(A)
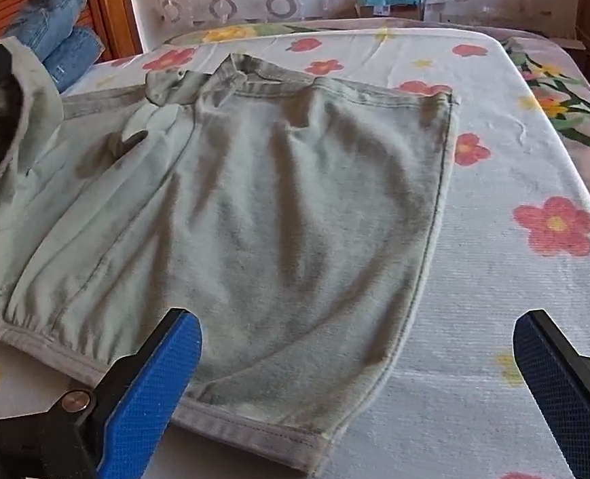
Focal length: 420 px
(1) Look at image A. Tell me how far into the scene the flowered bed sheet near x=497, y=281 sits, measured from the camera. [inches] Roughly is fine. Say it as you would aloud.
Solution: seven inches
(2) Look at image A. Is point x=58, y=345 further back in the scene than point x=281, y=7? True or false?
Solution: false
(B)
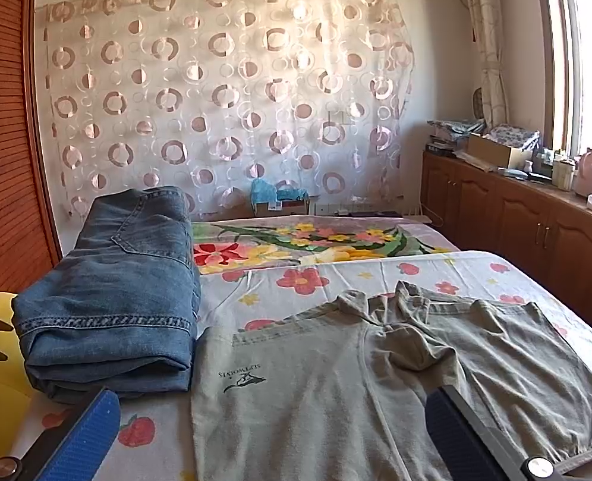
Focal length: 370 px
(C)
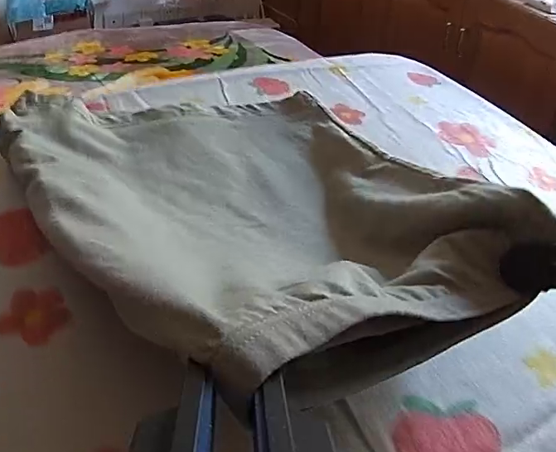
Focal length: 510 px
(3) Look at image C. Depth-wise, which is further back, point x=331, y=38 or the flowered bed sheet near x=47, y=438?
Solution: point x=331, y=38
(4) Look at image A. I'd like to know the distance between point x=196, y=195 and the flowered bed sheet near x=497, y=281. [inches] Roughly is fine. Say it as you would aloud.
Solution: six inches
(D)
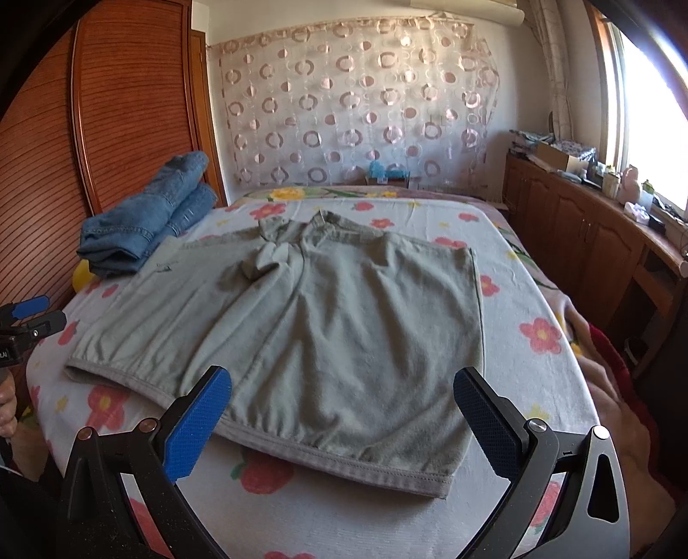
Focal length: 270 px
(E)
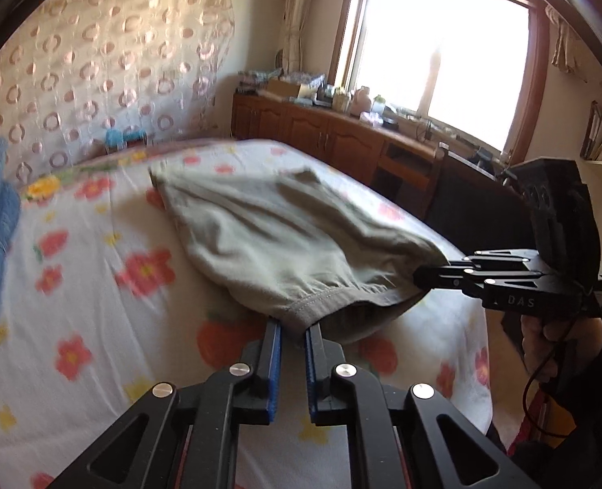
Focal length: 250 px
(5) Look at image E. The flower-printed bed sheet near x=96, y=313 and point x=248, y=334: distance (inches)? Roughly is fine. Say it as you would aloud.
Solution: five inches
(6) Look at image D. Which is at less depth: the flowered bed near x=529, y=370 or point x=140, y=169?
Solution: the flowered bed near x=529, y=370
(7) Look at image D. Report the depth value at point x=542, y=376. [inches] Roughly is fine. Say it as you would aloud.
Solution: seven inches
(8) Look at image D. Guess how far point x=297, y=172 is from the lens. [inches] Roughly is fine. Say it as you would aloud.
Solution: eighty-three inches
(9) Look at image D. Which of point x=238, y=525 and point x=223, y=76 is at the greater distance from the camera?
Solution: point x=223, y=76
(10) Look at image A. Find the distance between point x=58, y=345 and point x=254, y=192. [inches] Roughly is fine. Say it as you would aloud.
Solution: five inches
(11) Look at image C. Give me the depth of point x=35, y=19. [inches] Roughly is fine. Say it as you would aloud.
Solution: sixty-two inches
